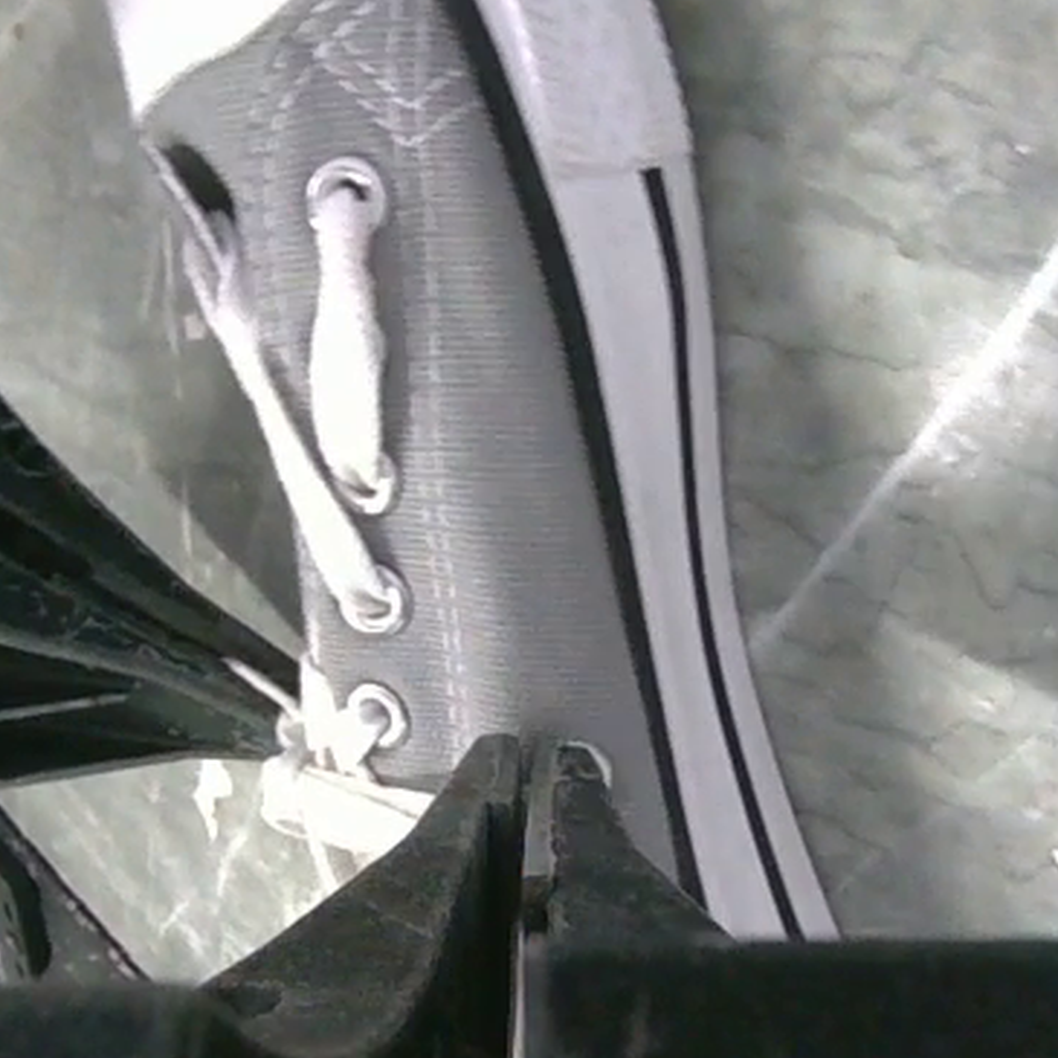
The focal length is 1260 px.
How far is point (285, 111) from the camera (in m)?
0.147
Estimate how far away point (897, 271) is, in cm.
14.7
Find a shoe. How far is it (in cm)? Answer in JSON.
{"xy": [407, 111], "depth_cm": 14.3}
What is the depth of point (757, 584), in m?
0.178
